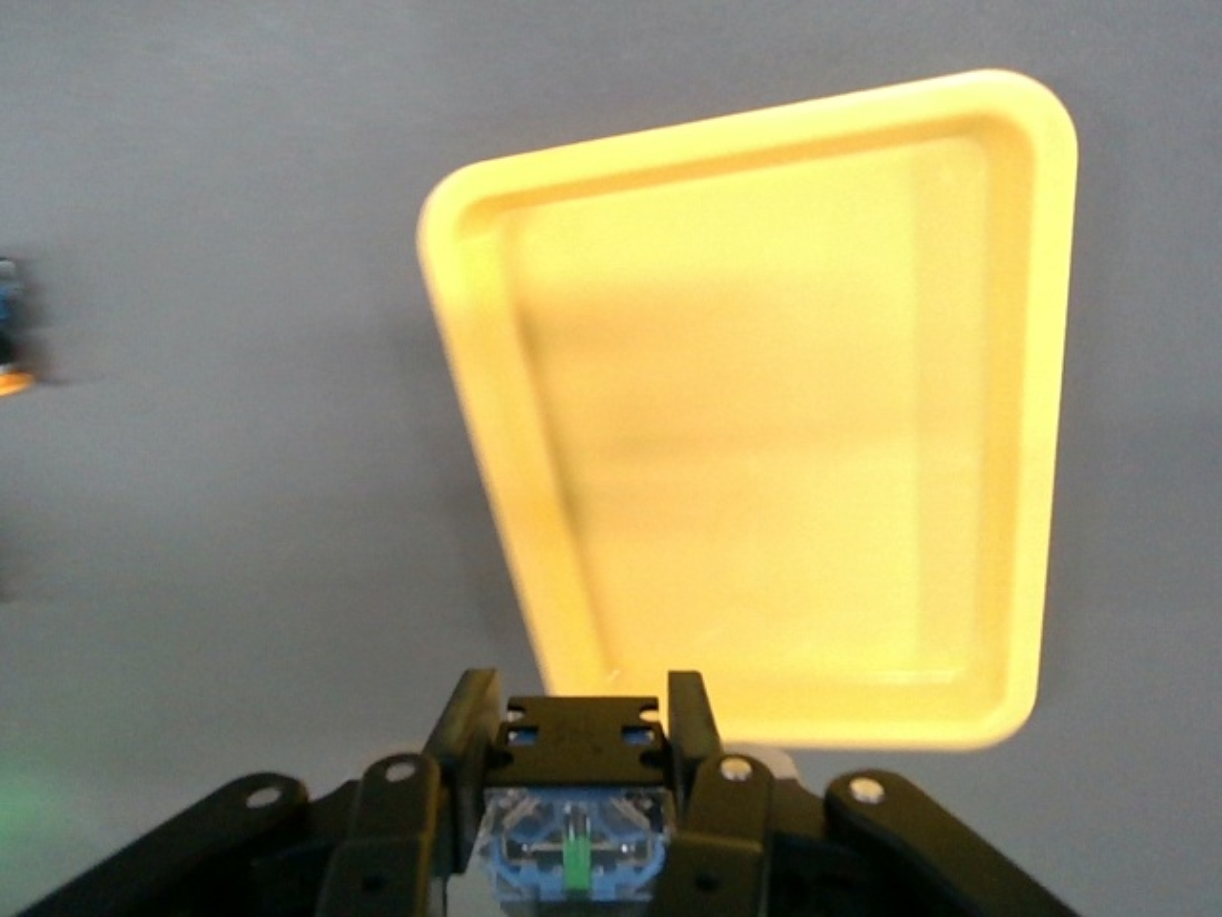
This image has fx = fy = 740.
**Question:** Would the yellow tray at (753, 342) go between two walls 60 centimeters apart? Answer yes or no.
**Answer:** Yes

